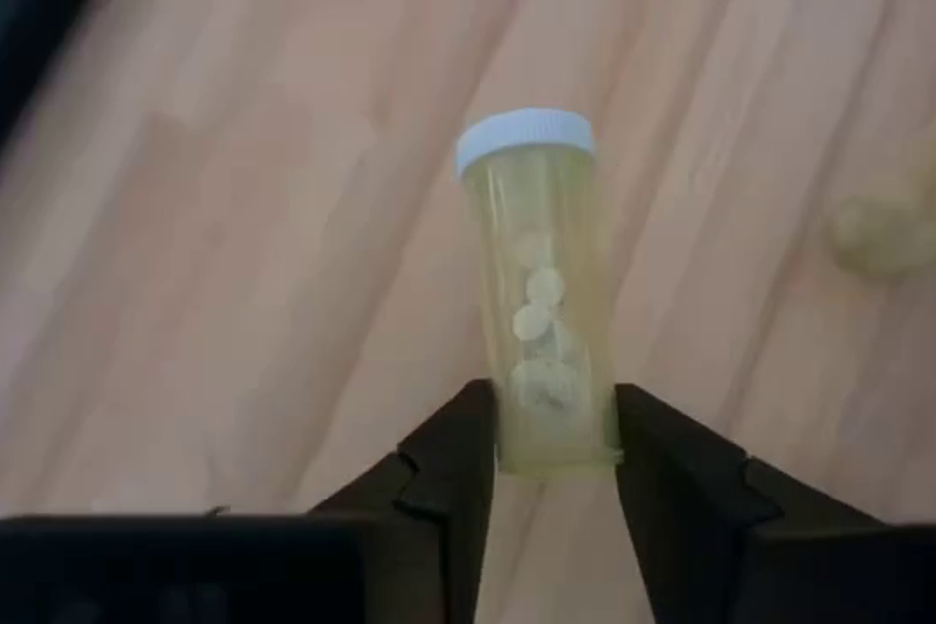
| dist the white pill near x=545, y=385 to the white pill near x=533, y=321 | 1.1 cm |
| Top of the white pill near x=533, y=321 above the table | 4.4 cm |
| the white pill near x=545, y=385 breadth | 1.1 cm |
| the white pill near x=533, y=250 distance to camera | 9.3 cm |
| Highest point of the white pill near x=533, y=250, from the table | 4.5 cm |
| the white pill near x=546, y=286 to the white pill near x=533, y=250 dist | 0.6 cm |
